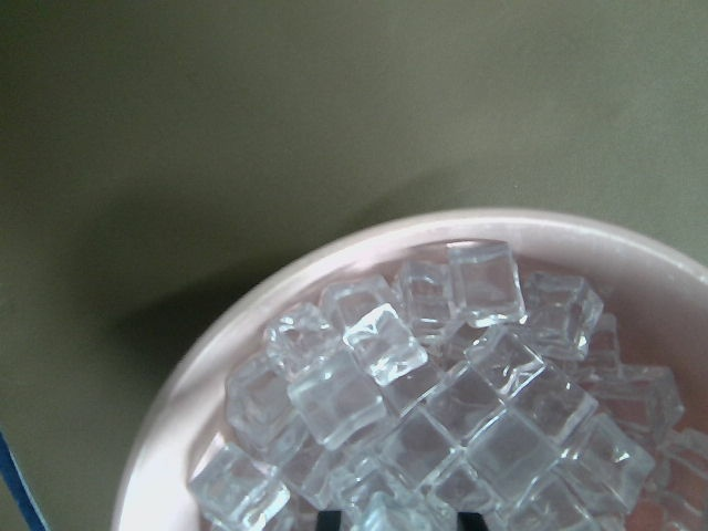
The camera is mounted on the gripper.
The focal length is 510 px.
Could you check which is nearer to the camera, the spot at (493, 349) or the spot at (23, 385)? spot at (493, 349)
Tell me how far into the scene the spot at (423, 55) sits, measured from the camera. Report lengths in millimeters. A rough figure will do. 217
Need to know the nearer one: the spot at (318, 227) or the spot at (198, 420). spot at (198, 420)
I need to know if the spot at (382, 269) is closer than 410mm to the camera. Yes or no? Yes
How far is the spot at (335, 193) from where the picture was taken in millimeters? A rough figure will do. 223
